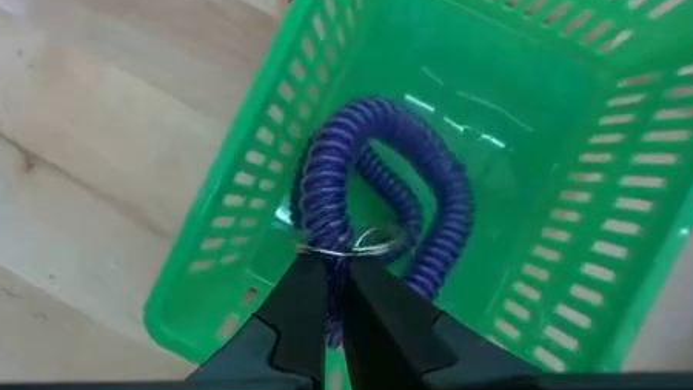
From the viewpoint of this photo, the green basket at (264, 225) is 7.1 inches away.
Between the point at (122, 102) and the point at (659, 284), the lens is nearest to the point at (659, 284).
The camera's distance to the purple spring keychain at (385, 170) comes out to 6.6 inches.
The depth of the point at (507, 312) is 6.9 inches.
Looking through the camera, the point at (60, 36) is about 7.2 inches away.
From the look of it, the point at (642, 236) is 5.4 inches from the camera.
In this image, the depth of the point at (524, 100) is roughly 7.3 inches.
From the lens, the point at (151, 63) is about 7.2 inches away.
